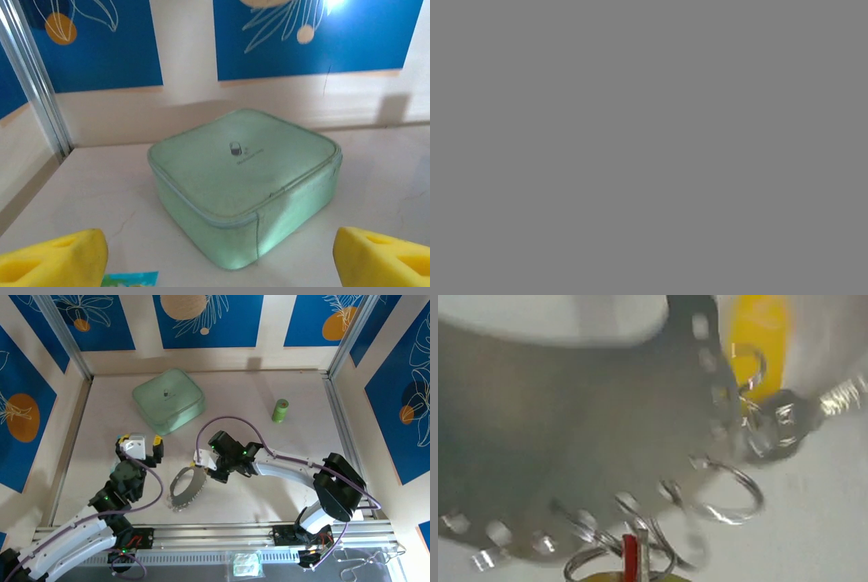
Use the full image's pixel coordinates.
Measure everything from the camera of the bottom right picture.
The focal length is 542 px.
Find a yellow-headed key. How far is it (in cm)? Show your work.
Position in the image: (758, 327)
Opposite edges: (728, 338), (788, 344)
Apparent span = sqrt((788 - 728)^2 + (344 - 338)^2) = 60 px
Physical span: about 2.0 cm
Distance from the camera = focal length * physical span / apparent span = 542 * 2.0 / 60 = 18.1 cm
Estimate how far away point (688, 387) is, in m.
0.171
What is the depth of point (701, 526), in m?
0.170
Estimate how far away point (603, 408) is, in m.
0.166
